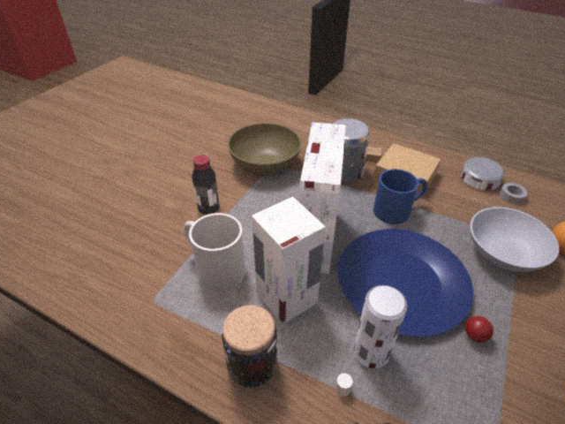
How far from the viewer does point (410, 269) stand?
0.728 meters

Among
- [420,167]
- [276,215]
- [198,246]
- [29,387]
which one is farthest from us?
[29,387]

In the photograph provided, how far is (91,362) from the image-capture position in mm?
1367

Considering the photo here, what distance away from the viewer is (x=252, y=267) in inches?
29.05

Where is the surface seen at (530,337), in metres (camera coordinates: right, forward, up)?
(0.386, 0.634, -0.196)

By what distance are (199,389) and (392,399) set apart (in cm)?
26.5

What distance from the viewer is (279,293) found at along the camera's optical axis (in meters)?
0.607

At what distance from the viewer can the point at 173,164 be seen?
958 mm

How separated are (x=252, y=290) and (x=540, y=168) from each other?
205.2 cm

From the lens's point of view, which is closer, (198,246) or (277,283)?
(277,283)

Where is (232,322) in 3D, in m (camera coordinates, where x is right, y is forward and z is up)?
(-0.064, 0.539, -0.143)

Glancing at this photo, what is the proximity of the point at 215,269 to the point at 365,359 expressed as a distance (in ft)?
0.861

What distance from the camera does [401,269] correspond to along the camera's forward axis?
28.66 inches

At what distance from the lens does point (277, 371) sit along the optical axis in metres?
0.597

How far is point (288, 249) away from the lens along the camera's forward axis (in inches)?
21.24

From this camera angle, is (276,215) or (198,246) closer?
(276,215)

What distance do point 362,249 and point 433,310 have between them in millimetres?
160
